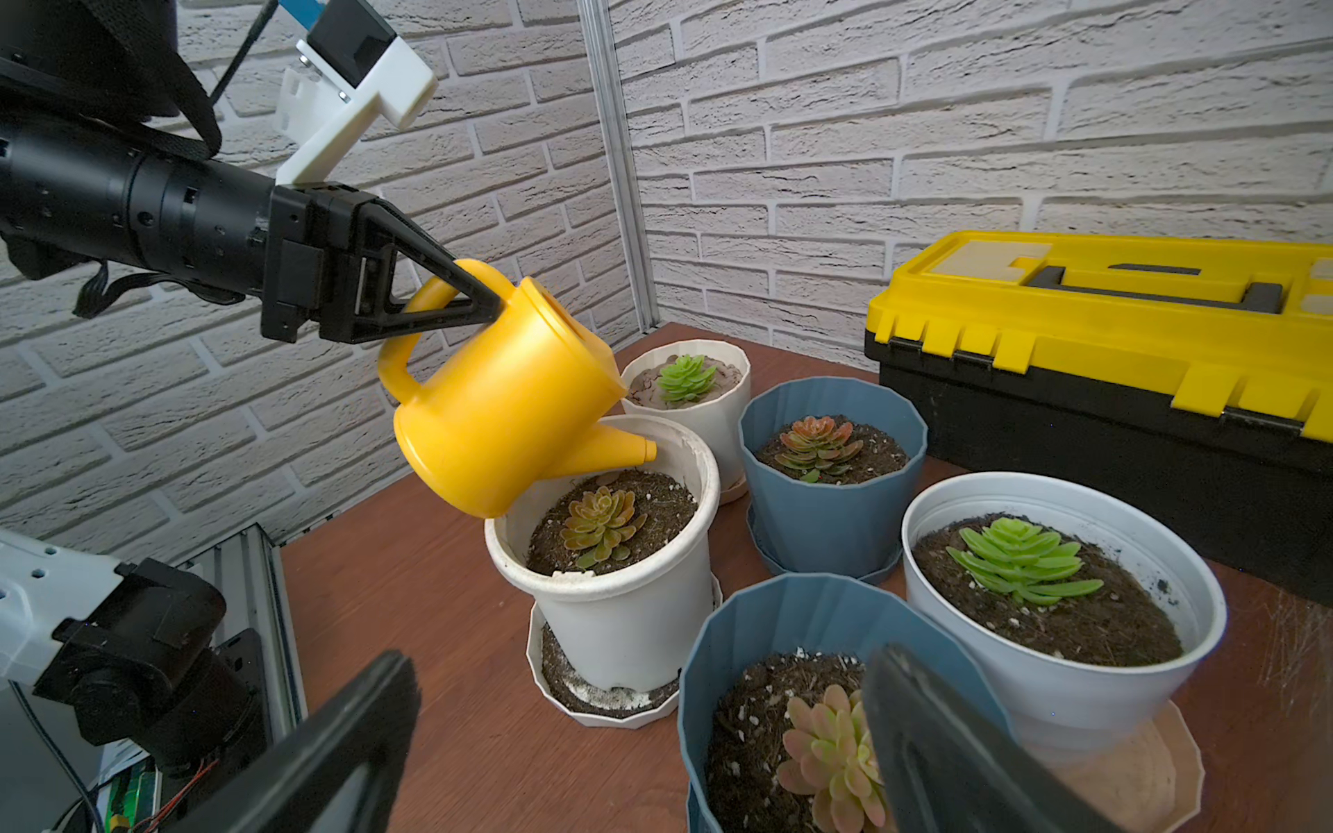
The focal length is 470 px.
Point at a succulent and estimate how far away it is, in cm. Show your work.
Pixel: (1016, 557)
Edge pixels: (1010, 594), (1042, 529)
Span in the image = √((1042 − 1010)² + (594 − 529)²) = 72 px
Real span ≈ 4.1 cm
Distance from the camera = focal length × real span ÷ span in the image = 470 × 4.1 ÷ 72 = 26.8 cm
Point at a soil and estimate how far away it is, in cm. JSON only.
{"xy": [1108, 626], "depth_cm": 24.1}
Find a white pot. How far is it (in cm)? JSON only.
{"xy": [1076, 707], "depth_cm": 21.2}
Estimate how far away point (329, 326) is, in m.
0.260
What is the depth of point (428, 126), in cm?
66.8
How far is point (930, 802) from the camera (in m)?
0.081
